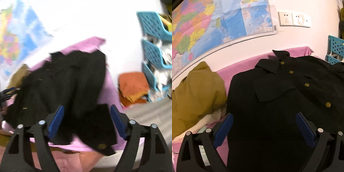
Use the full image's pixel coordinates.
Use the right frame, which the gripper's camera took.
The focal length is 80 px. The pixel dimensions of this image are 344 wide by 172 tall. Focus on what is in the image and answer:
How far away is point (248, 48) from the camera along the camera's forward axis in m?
0.336

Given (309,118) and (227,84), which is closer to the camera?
(309,118)

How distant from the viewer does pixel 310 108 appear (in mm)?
155

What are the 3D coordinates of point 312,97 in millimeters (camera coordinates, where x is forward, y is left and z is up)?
(171, -138, -28)

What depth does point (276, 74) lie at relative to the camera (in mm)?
267

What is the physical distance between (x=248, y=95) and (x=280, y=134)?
0.129 metres

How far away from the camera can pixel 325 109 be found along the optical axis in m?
0.135

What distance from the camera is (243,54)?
0.344 meters

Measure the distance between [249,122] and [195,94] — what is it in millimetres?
160

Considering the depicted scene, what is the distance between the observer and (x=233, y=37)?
0.916 ft

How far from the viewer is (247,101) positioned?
0.665 ft

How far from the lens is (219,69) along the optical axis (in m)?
0.335

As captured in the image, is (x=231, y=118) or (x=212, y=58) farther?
(x=212, y=58)

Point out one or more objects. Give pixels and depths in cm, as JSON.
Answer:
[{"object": "black coat", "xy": [290, 95], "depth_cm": 19.5}]

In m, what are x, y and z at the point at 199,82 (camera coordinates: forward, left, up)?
(0.202, 0.182, 0.013)

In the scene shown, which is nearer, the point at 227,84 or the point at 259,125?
the point at 259,125

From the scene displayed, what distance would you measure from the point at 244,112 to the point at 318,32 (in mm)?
693

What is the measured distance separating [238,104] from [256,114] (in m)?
0.051
